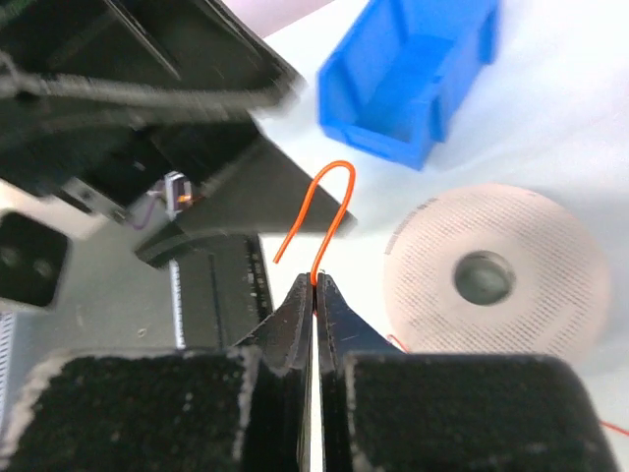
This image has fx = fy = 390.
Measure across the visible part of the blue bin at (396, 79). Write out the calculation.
True size ≈ 17.0 cm
Edges: (350, 29), (463, 98)
Size in the image = √((463 − 350)² + (98 − 29)²) = 132 px
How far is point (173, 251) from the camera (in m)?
0.224
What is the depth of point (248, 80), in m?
0.115
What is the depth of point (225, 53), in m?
0.116
